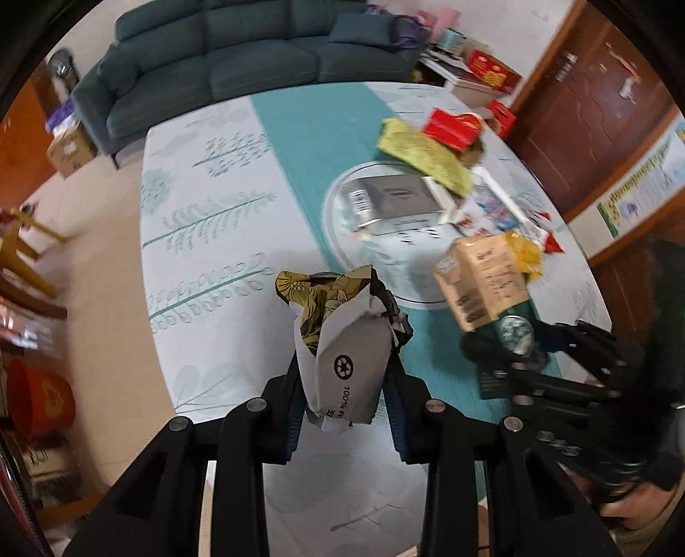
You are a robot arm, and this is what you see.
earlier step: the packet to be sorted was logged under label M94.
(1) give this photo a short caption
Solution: gripper holding a crumpled packet over a table
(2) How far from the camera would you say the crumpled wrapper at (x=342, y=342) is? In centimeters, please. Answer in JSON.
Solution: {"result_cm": 9.1}
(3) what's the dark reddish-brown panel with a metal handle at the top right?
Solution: it's a wooden door.
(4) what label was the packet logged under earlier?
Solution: it was logged under label M94.
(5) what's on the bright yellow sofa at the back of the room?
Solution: the sofa is actually a dark grey-teal, and it has cushions on it.
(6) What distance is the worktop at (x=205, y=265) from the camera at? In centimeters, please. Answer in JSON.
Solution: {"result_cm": 23.1}
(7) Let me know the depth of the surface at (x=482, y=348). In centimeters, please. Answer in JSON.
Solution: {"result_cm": 14.3}
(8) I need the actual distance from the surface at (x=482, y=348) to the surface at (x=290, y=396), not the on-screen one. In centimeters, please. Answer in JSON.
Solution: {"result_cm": 11.9}
